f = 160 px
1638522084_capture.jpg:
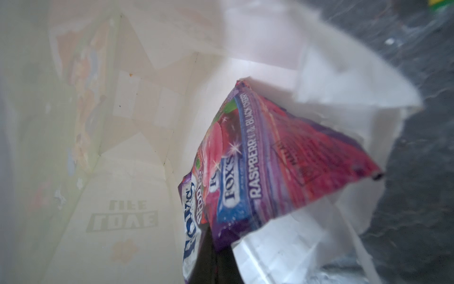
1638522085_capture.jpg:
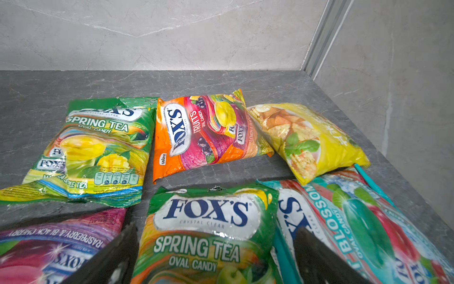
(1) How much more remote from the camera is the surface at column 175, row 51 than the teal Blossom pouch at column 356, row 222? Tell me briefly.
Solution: 243 mm behind.
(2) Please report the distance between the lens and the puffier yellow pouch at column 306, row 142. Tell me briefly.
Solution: Approximately 183 mm.
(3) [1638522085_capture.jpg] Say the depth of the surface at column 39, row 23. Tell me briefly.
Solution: Roughly 329 mm.
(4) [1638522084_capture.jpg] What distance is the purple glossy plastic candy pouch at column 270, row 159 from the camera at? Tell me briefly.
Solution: Estimated at 74 mm.
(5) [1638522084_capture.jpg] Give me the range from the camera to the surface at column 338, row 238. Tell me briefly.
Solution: 103 mm, roughly.
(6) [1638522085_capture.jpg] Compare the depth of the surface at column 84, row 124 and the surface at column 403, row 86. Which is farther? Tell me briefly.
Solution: Looks like the surface at column 403, row 86.
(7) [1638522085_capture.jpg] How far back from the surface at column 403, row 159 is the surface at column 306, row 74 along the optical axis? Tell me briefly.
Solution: Roughly 138 mm.
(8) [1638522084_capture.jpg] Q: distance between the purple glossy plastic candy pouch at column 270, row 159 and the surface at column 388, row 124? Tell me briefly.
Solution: Straight line: 78 mm.
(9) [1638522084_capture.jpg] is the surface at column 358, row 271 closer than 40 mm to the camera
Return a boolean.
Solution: false
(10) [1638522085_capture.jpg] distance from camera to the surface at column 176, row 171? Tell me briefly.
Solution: The camera is 190 mm from the surface at column 176, row 171.
